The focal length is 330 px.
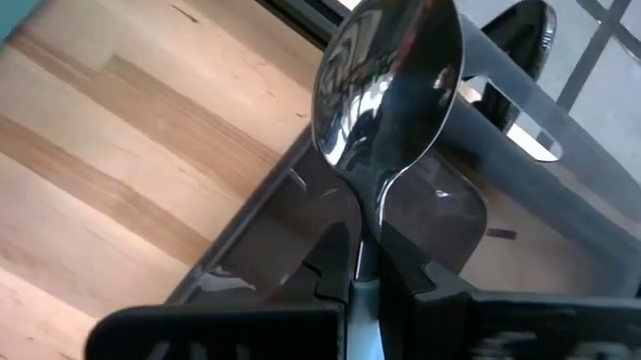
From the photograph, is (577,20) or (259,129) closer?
(259,129)

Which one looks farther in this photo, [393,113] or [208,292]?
[208,292]

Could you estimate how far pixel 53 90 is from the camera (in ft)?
0.53

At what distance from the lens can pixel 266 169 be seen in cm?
18.1

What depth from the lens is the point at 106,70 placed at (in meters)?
0.17

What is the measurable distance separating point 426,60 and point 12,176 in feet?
0.64

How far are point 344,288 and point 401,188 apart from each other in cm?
13.7

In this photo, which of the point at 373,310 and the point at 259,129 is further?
the point at 259,129

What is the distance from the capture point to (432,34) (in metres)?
0.09

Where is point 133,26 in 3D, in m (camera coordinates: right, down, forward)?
(-0.102, -0.082, 0.170)

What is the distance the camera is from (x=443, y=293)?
61mm

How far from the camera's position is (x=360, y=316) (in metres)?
0.08

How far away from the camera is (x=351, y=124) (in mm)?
94

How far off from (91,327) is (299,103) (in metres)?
0.16

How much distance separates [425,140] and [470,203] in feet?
0.40

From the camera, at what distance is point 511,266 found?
202 mm

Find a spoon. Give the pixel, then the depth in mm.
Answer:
(390, 91), 92 mm

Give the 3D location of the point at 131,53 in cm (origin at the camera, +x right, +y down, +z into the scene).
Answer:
(-10.2, -6.7, 16.9)
